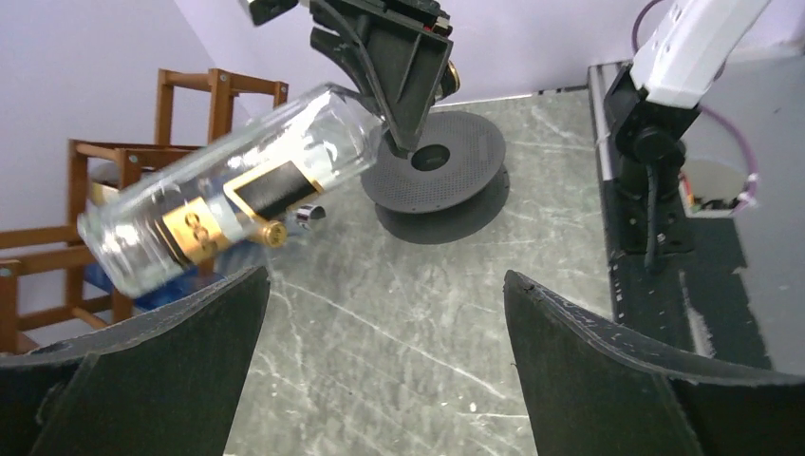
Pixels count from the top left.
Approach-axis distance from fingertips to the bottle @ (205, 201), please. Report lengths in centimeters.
10.4
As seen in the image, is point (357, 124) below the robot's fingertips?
no
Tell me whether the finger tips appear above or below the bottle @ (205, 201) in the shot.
below
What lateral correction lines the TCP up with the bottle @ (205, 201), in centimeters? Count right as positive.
-12.5
